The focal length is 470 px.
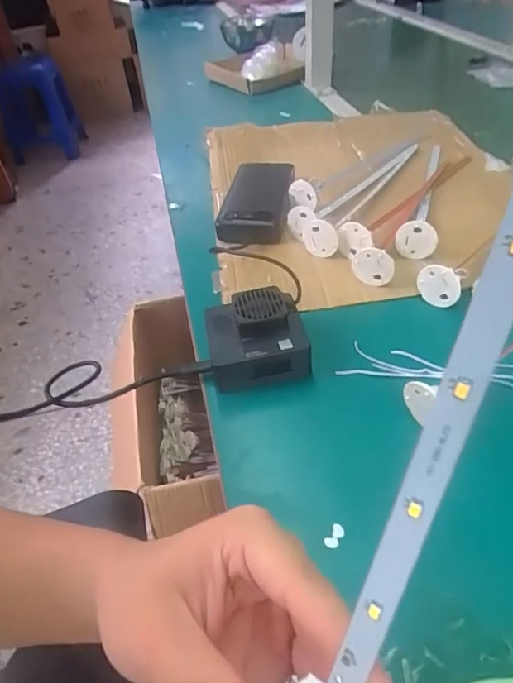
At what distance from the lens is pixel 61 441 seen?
132.9 cm

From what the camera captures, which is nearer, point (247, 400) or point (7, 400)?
point (247, 400)

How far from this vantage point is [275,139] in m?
0.692

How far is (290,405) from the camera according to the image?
37.0 centimetres

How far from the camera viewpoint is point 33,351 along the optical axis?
1640 millimetres

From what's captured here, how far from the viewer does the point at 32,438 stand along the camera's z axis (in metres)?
1.337

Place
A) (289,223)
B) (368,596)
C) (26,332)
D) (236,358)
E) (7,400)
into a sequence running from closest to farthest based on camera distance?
(368,596)
(236,358)
(289,223)
(7,400)
(26,332)

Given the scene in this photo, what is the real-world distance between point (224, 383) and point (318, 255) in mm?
194

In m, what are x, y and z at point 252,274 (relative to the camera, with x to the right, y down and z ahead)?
(-0.004, -0.071, 0.505)

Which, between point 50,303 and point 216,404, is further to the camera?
point 50,303

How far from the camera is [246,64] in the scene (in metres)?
0.904

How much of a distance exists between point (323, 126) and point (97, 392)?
104.8cm

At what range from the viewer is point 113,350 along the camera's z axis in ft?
5.333

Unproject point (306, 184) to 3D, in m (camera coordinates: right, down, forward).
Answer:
(0.057, -0.177, 0.537)

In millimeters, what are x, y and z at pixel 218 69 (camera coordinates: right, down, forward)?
(-80, -577, 1005)

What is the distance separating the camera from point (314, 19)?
78.8 centimetres

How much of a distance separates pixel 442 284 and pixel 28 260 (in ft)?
7.162

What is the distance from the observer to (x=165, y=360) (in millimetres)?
1338

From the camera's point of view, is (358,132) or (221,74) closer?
(358,132)

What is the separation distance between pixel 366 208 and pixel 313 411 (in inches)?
11.05

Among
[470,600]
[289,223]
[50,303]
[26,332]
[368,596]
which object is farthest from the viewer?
[50,303]

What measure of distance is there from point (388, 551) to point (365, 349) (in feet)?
0.904

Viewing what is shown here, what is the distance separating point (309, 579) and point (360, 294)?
34.3 centimetres
